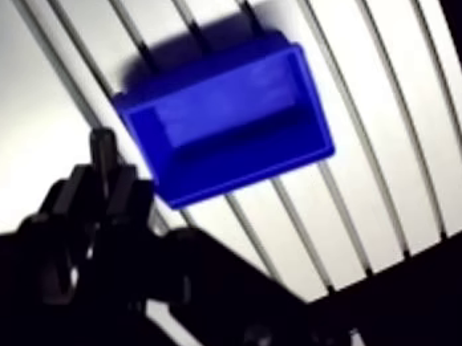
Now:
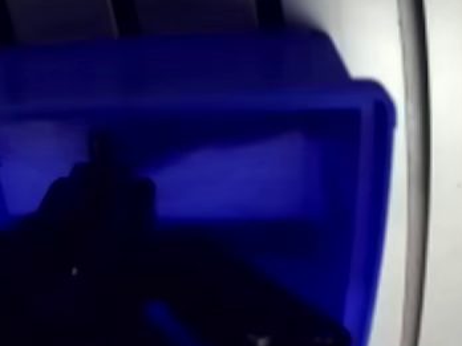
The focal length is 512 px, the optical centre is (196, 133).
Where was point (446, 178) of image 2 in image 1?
[346, 68]
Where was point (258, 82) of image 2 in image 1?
[264, 52]
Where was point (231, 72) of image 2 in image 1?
[255, 52]
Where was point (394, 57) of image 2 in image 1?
[307, 30]
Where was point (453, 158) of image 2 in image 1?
[346, 59]
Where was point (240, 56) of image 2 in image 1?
[254, 47]
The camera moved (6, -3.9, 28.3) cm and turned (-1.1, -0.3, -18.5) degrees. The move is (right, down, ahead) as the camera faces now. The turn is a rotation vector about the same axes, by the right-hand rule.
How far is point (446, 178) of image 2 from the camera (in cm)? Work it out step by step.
Same point in image 1: (346, 68)
Lens distortion: too large to triangulate
Estimated depth: about 18.2 cm
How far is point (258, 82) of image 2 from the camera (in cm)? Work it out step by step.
Same point in image 1: (264, 52)
Lens distortion: small
Corrected for the turn = (264, 52) rotated by (1.1, 0.3, 18.5) degrees = (291, 68)
Disparity in x = 291 - 258 = 33 px
Pixels from centre = 291 - 196 = 95 px
Depth = (focal length * move right - pixels from centre * move ahead) / disparity = (512 * 6 - 95 * 28.3) / 33 = (3072 - 2688.5) / 33 = 383.5 / 33 = 11.6 cm
